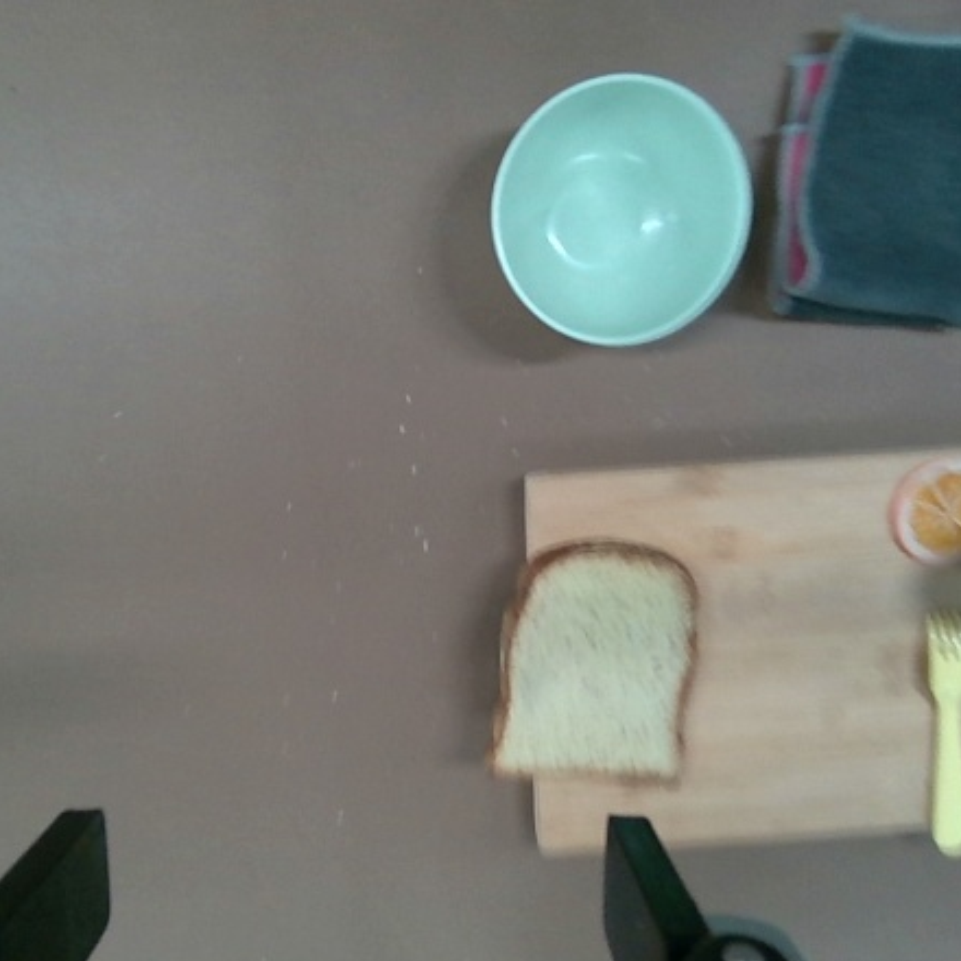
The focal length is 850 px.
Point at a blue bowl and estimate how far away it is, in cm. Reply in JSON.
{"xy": [621, 191], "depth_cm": 42.3}
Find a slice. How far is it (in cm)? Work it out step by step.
Position in the image: (601, 617)
Edges: (503, 652), (691, 672)
Apparent span = √((691 - 503)² + (672 - 652)²) = 189 px
True span ≈ 10.8 cm
Distance = focal length × true span / apparent span = 850 × 10.8 / 189 = 48.6 cm
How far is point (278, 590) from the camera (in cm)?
49.5
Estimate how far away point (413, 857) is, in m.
0.540
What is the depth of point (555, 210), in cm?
42.5
